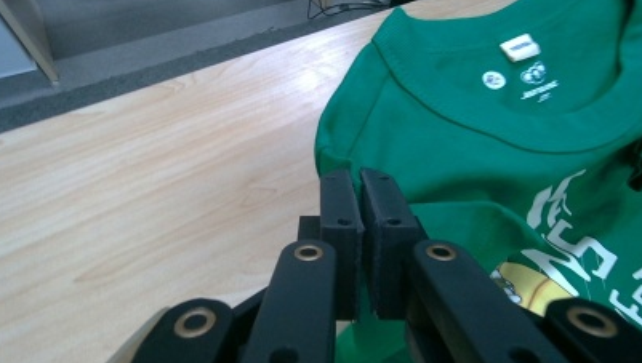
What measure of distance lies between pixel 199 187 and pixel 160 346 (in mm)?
250

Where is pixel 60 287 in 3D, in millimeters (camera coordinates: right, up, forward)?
(-180, -73, 237)

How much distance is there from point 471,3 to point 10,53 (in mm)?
1399

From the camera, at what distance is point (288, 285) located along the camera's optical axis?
63 millimetres

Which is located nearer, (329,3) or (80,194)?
(80,194)

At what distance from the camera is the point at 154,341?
0.06 m

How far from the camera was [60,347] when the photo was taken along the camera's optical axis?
215mm

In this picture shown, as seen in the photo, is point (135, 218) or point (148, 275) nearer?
point (148, 275)

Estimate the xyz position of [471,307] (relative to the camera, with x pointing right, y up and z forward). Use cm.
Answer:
(2.4, -2.0, 5.6)

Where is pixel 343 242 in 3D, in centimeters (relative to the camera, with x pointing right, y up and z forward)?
(0.5, -1.4, 8.0)

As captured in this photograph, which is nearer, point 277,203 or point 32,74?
point 277,203

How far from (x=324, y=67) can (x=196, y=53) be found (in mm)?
1131

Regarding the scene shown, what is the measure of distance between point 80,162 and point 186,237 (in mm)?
129

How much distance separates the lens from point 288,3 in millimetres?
1599

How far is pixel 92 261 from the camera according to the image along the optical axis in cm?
24.9

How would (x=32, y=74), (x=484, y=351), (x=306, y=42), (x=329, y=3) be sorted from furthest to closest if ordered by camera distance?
(x=329, y=3), (x=32, y=74), (x=306, y=42), (x=484, y=351)

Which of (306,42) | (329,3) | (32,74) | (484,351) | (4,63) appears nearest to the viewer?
(484,351)

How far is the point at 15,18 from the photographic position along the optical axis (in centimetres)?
107.3

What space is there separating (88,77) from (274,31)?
0.73 metres

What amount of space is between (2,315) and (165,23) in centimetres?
152.2

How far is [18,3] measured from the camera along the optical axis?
1.17m

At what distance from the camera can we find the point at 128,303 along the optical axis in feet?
0.77

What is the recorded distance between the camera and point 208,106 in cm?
34.9
